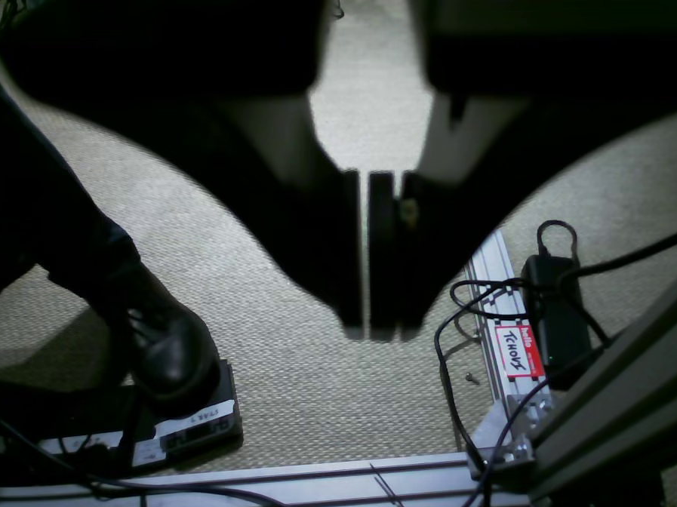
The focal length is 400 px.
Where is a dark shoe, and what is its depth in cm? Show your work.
Position in the image: (163, 344)
Edges: (111, 279), (206, 401)
Apparent size = sqrt((206 - 111)**2 + (401 - 279)**2) = 155 px
Real size ~ 21.8 cm
Depth = focal length * real size / apparent size = 400 * 21.8 / 155 = 56.3 cm
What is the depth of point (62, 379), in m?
0.59
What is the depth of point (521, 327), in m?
0.62
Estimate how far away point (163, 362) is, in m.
0.53
